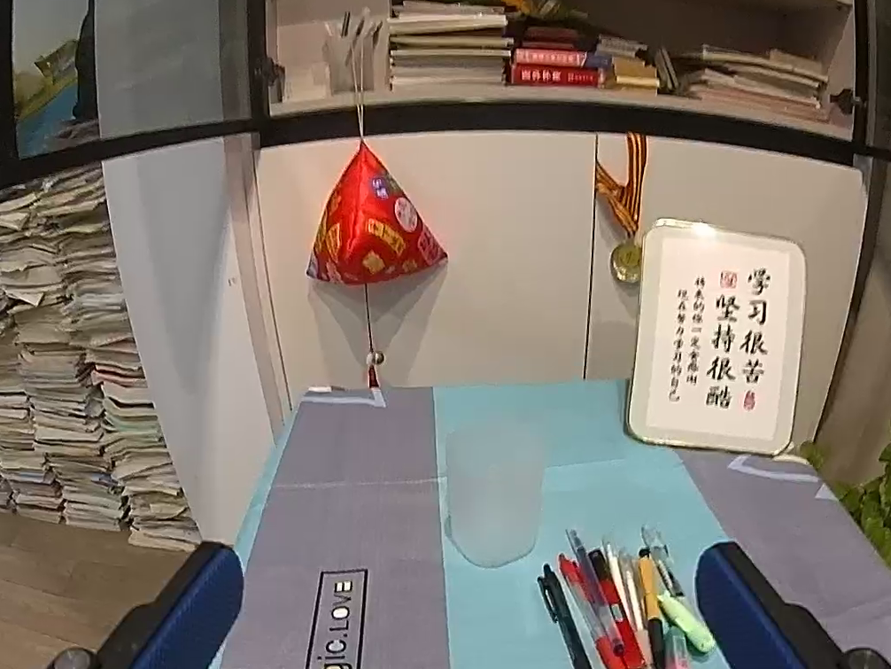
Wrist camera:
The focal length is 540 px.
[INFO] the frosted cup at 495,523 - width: 7cm.
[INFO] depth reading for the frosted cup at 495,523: 40cm.
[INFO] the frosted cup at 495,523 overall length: 12cm.
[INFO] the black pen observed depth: 39cm.
